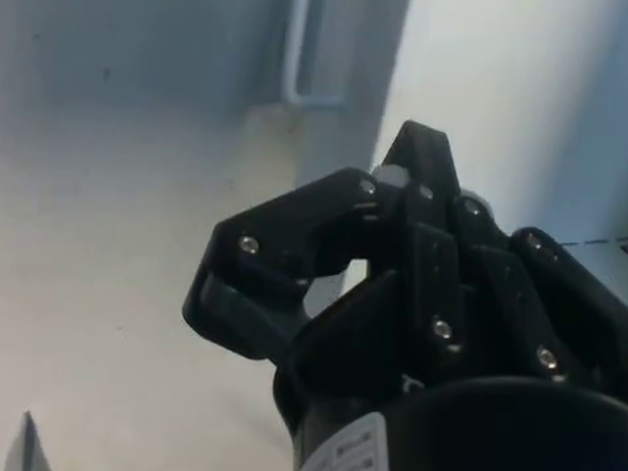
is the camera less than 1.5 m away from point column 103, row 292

Yes.

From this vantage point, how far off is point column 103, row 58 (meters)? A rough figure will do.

0.53 m.

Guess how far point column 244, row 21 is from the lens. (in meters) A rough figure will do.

0.59 m.

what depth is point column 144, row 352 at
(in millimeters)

729 mm.

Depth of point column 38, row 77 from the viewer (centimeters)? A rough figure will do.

51 cm.

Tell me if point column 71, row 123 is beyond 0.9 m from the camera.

No.

